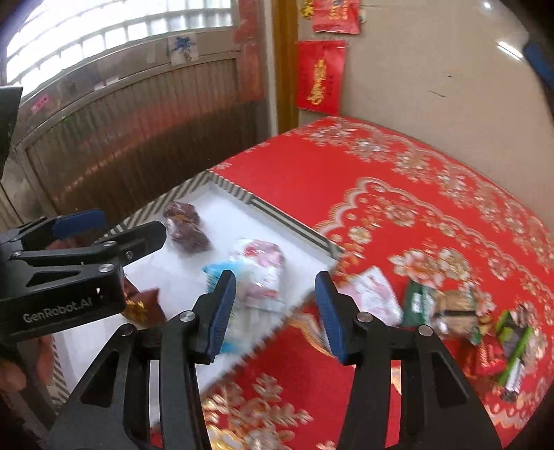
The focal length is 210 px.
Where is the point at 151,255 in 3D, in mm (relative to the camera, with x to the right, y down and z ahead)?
(-154, 37, 233)

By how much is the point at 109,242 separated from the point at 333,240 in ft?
0.725

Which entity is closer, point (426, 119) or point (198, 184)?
point (198, 184)

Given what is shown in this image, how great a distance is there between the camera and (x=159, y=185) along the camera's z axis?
1.686ft

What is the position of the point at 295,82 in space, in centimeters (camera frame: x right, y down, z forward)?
(7.3, -49.6, 61.4)

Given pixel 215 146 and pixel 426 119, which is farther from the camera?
pixel 215 146

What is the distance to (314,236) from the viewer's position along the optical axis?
0.206 metres

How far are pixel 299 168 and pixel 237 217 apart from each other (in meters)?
0.151

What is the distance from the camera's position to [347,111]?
58.2cm

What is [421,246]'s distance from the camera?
0.744 feet

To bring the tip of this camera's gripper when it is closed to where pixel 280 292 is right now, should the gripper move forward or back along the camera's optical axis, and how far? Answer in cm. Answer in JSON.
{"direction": "forward", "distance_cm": 5.4}

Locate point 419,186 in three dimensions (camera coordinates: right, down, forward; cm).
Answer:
(26.2, -7.2, 31.6)

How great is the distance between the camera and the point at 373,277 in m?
0.192

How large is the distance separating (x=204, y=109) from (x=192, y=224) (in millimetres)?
427

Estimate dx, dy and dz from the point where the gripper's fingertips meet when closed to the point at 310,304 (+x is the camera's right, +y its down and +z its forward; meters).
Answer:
(0.033, 0.037, 0.060)

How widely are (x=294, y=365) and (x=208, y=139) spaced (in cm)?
59.4

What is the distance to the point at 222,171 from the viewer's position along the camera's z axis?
1.175 ft

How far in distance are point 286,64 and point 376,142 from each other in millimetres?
408

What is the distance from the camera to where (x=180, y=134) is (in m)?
0.489

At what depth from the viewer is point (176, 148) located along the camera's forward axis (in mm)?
502

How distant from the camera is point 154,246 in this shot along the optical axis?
117 millimetres

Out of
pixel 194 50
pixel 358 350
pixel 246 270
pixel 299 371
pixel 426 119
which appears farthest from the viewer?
pixel 426 119

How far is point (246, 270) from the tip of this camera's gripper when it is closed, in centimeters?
7.1

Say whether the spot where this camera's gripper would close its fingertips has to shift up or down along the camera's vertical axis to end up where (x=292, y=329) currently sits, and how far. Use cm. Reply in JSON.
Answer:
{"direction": "down", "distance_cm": 5.5}

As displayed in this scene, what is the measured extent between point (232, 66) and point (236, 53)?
0.046 metres

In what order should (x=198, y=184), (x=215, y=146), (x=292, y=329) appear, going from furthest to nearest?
(x=215, y=146) > (x=198, y=184) > (x=292, y=329)

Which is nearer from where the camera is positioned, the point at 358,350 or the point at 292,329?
the point at 358,350
